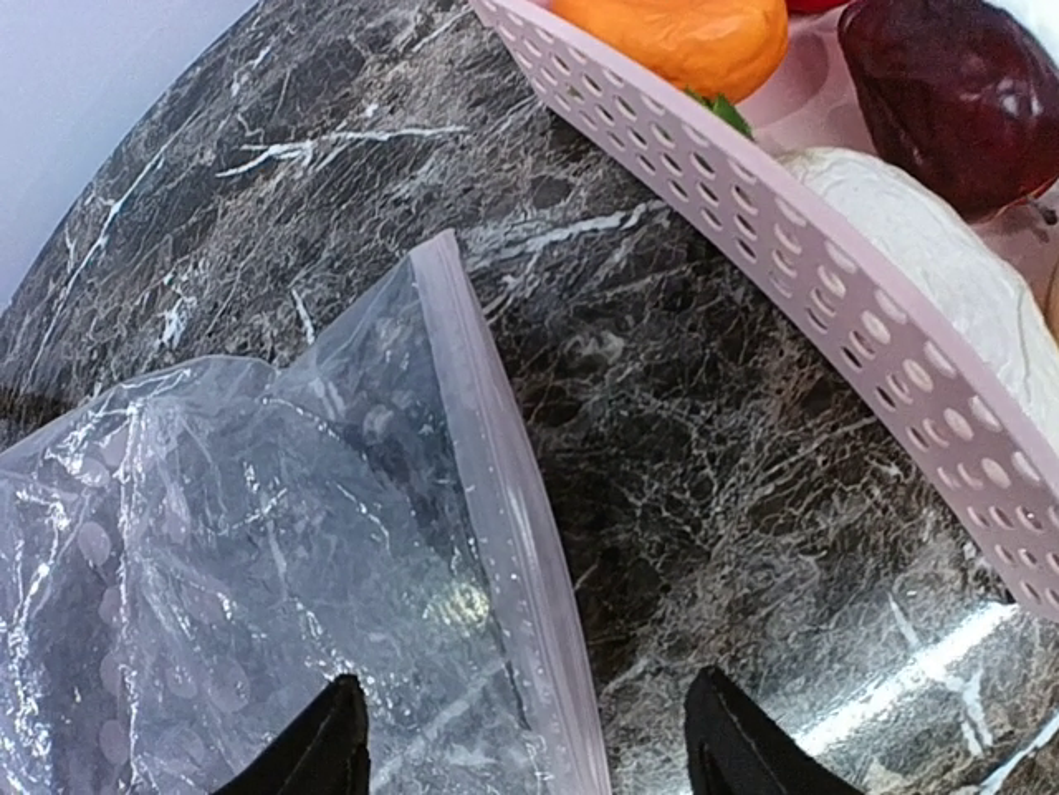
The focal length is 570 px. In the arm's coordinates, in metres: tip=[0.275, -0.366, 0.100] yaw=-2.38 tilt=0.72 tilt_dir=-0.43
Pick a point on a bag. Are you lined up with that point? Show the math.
Bag: at (232, 563)
Spot straight below the gripper: (610, 628)
Error right in the picture ≈ -0.166 m
Error up in the picture ≈ 0.016 m
Picture right, in the arm's axes = (cos(yaw), sin(yaw)) = (cos(-2.38), sin(-2.38)) = (-0.724, -0.690)
Picture up, in the arm's axes = (-sin(yaw), cos(yaw)) = (0.690, -0.724)
Move = error right * picture right + error up * picture up = -0.166 * (-0.724, -0.690) + 0.016 * (0.690, -0.724) = (0.131, 0.103) m
New position = tip + move = (0.275, -0.366) + (0.131, 0.103) = (0.406, -0.263) m
Distance to move = sqrt(0.131^2 + 0.103^2) = 0.167 m
Lined up (within 0.02 m)? 0.167 >= 0.02, so no
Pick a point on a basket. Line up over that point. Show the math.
Basket: at (795, 265)
Spot straight below the gripper: (610, 628)
Error right in the picture ≈ 0.061 m
Error up in the picture ≈ 0.093 m
Picture right, in the arm's axes = (cos(yaw), sin(yaw)) = (cos(-2.38), sin(-2.38)) = (-0.724, -0.690)
Picture up, in the arm's axes = (-sin(yaw), cos(yaw)) = (0.690, -0.724)
Move = error right * picture right + error up * picture up = 0.061 * (-0.724, -0.690) + 0.093 * (0.690, -0.724) = (0.020, -0.109) m
New position = tip + move = (0.275, -0.366) + (0.020, -0.109) = (0.295, -0.475) m
Distance to move = sqrt(0.020^2 + (-0.109)^2) = 0.111 m
Lined up before the move (within 0.02 m)? 0.111 >= 0.02, so no
